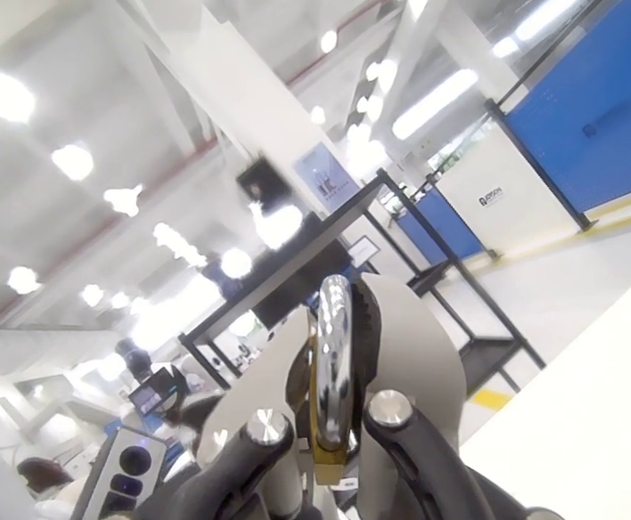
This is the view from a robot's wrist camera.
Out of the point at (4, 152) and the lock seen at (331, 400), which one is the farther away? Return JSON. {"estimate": "point at (4, 152)"}
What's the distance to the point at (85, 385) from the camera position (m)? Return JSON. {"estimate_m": 5.64}
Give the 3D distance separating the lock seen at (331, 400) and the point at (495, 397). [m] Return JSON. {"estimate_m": 2.18}
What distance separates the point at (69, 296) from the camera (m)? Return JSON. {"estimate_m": 5.51}
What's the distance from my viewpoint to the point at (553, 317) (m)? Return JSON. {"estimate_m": 2.37}
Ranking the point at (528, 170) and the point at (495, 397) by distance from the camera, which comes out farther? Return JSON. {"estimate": "point at (528, 170)"}
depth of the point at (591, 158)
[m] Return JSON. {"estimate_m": 2.77}
